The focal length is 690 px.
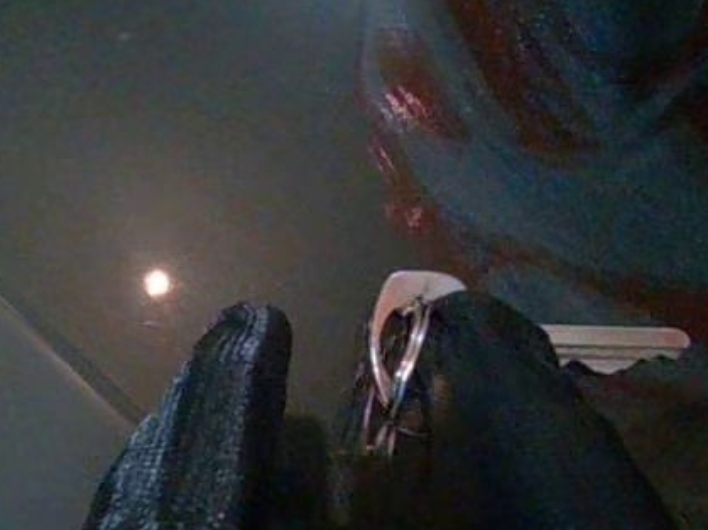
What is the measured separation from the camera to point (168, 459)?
6.6 cm

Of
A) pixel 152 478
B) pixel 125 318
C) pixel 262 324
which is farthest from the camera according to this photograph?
pixel 125 318

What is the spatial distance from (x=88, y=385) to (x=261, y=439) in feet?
0.186

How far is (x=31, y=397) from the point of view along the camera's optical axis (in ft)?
0.367

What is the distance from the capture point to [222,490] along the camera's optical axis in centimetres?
6.2

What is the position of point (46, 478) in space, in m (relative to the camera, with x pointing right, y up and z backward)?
(-0.050, -0.035, -0.107)

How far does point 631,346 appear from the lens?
12.6 centimetres

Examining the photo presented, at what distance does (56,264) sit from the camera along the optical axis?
0.132 metres

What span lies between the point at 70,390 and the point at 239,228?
0.146ft

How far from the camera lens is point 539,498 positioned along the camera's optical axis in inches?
2.54

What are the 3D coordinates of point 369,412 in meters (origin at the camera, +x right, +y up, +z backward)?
(0.002, -0.022, -0.105)

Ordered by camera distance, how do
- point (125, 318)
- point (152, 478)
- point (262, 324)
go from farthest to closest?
point (125, 318), point (262, 324), point (152, 478)

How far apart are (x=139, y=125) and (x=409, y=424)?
8.7cm

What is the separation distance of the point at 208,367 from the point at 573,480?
0.132ft

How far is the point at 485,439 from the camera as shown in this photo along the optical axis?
7.3 centimetres

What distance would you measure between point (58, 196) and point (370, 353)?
74mm

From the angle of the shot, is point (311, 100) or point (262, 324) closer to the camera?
point (262, 324)

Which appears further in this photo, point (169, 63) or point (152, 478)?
point (169, 63)

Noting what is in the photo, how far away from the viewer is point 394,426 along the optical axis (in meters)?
0.102

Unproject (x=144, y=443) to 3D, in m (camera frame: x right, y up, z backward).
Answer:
(-0.022, -0.018, -0.070)

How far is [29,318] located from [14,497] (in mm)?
31

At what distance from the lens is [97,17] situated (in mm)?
158

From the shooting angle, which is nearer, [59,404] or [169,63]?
[59,404]
